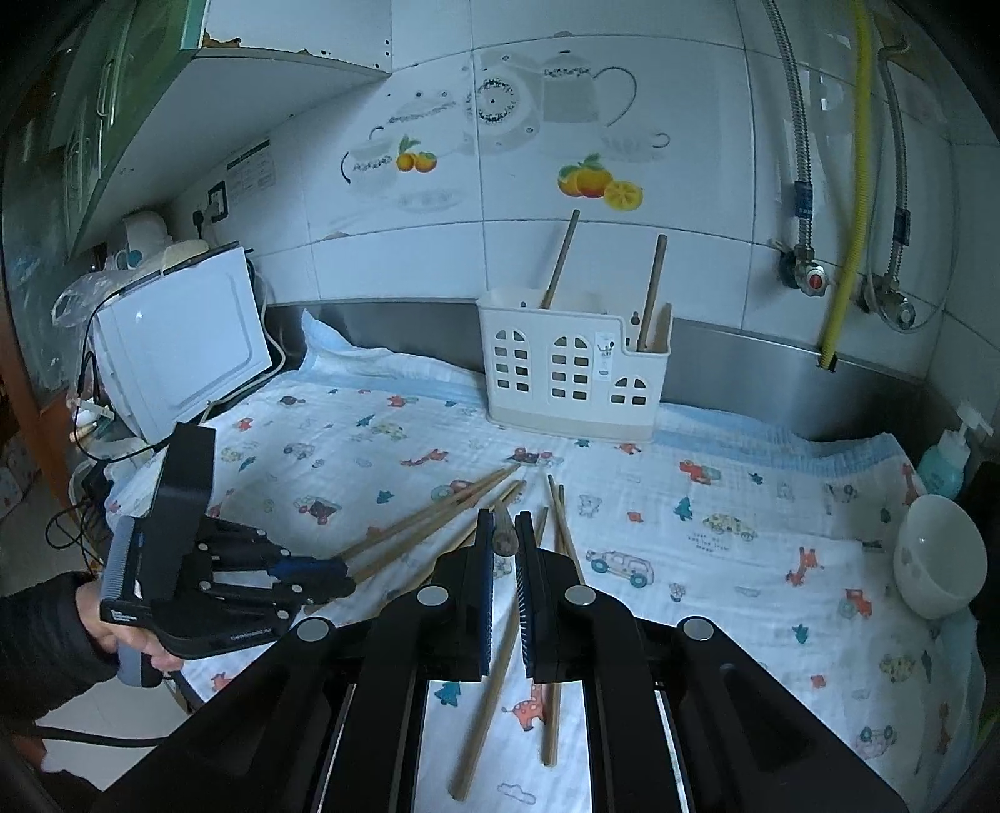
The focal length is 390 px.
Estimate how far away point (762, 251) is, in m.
0.327
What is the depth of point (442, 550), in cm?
29.5
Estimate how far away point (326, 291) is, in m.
0.596
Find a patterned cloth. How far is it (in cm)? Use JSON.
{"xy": [758, 529], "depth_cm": 27.7}
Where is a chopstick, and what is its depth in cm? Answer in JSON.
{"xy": [474, 743], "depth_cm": 16.5}
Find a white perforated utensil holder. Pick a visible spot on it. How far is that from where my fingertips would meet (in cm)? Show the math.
Where the fingertips would meet: at (501, 531), depth ≈ 12.9 cm
White perforated utensil holder: at (564, 374), depth ≈ 37.6 cm
Ahead = object depth − fingertip depth = 37.6 − 12.9 = 24.7 cm
Right of the fingertips ≈ 6.4 cm
Down from the fingertips ≈ -8.7 cm
Total distance = √(ahead² + right² + down²) = √(24.7² + 6.4² + (-8.7)²) = 27.0 cm
